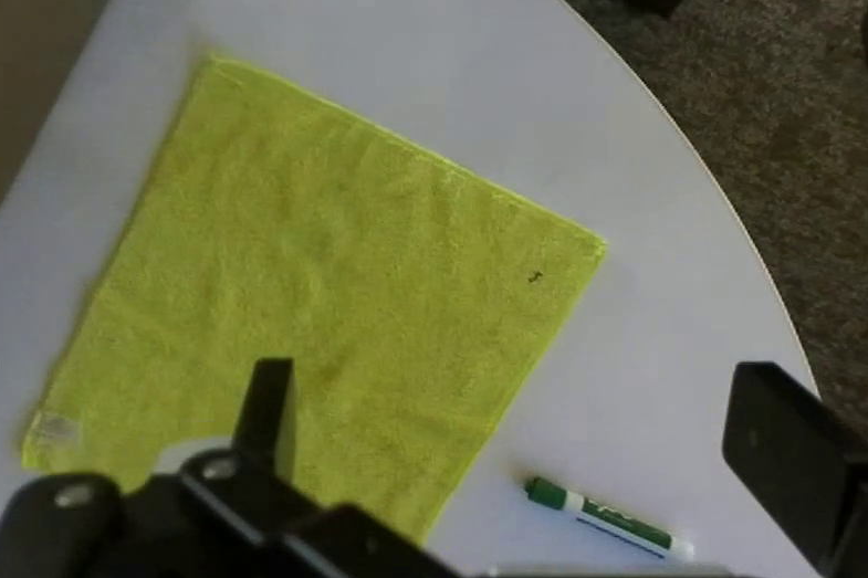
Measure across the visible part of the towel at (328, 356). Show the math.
True size ≈ 31.6 cm
Edge pixels: (113, 253), (491, 434)
Size in pixels = √((491 - 113)² + (434 - 253)²) = 419 px
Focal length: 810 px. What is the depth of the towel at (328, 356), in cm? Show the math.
Distance from the camera = focal length × true size / size in pixels = 810 × 31.6 / 419 = 61.1 cm
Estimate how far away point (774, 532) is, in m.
0.56
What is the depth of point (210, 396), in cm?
62.3
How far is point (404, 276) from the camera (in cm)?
57.9
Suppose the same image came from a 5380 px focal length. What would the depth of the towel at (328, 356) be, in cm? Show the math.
Distance from the camera = focal length × true size / size in pixels = 5380 × 31.6 / 419 = 405.7 cm
